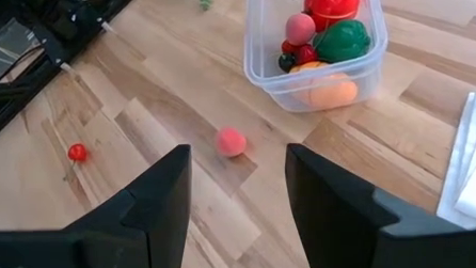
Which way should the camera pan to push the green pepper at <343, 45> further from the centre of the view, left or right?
Left
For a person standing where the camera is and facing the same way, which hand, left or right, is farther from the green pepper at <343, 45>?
Left
